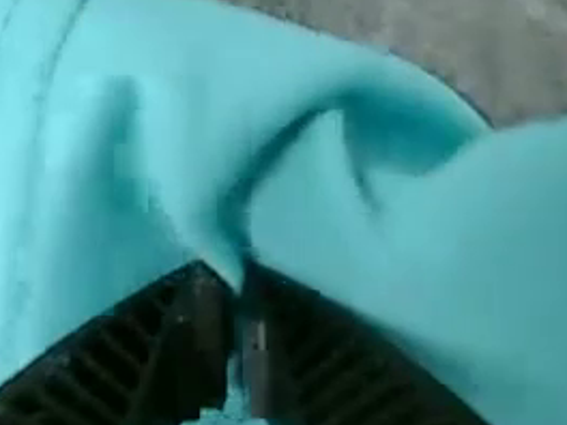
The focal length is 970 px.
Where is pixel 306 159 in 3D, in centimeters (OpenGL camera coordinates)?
(0.3, 0.7, -12.4)

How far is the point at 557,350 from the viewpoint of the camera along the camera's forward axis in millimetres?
134

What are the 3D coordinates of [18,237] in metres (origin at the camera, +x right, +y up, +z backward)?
(-0.033, -0.003, -0.120)

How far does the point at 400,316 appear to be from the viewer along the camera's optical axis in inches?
5.15

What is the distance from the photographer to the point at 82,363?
0.11m

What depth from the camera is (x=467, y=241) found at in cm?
12.8

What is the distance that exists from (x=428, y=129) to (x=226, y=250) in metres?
0.03

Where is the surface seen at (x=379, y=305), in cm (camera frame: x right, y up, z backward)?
(1.3, -1.2, -13.0)

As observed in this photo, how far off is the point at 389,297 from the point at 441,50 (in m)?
0.03

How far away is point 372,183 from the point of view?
0.13 m

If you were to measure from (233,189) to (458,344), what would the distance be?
0.121 ft

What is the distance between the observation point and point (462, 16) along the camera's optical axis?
0.12 meters

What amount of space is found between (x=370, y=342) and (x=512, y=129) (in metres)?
0.04

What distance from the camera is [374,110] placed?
0.406 ft

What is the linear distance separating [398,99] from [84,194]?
4.1 centimetres

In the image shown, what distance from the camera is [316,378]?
0.353ft

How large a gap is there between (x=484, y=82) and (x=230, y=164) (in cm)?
3.5

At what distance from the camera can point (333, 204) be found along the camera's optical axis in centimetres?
12.6
